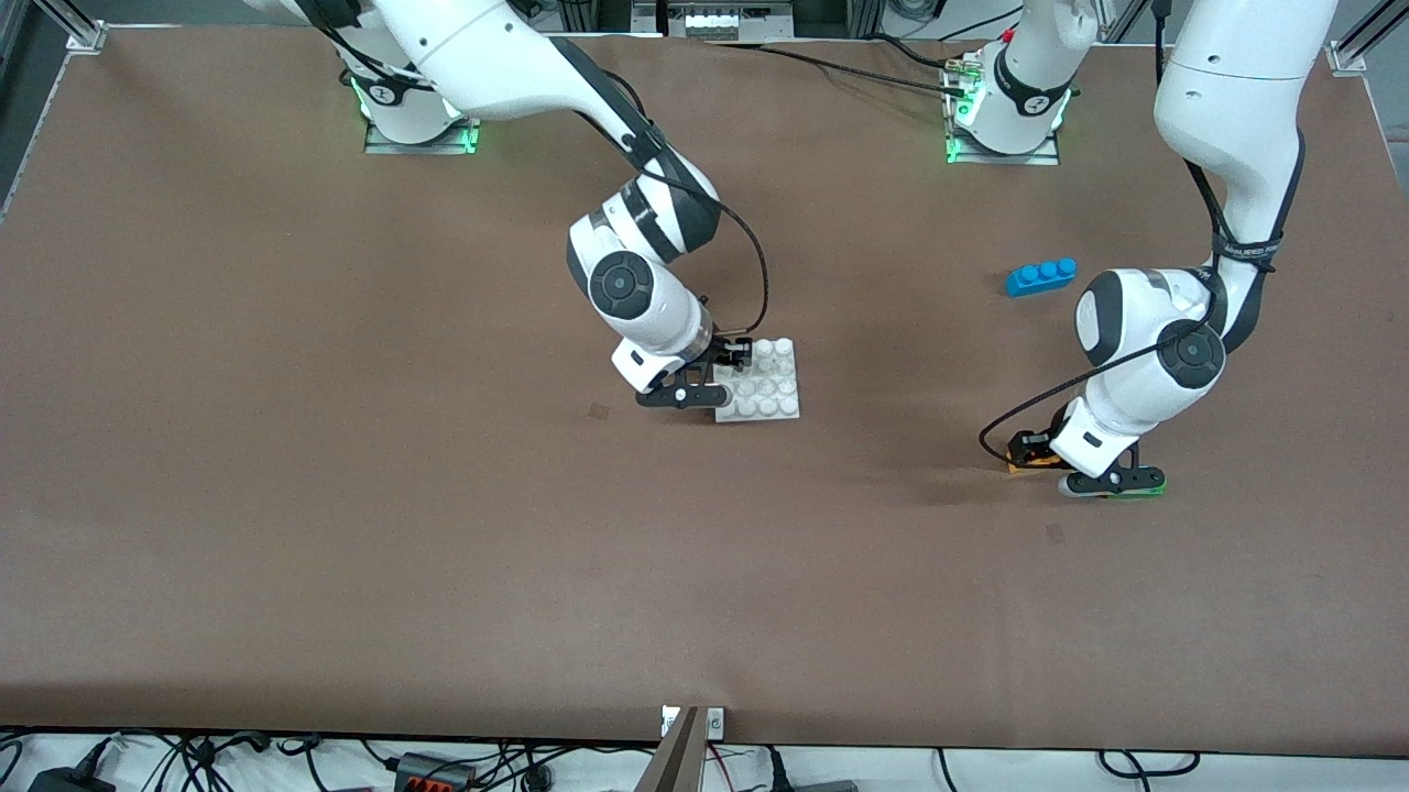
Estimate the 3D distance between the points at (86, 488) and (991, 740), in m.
1.35
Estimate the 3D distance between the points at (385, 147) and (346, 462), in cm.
57.2
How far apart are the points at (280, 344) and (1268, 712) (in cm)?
153.8
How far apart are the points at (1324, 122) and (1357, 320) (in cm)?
39.1
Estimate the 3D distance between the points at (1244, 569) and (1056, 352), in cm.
40.0
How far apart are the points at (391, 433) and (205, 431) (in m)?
0.29
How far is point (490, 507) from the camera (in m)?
1.06
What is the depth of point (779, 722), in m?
0.97
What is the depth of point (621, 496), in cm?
106.5
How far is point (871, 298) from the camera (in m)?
1.17
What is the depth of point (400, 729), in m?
0.96
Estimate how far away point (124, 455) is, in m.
1.09
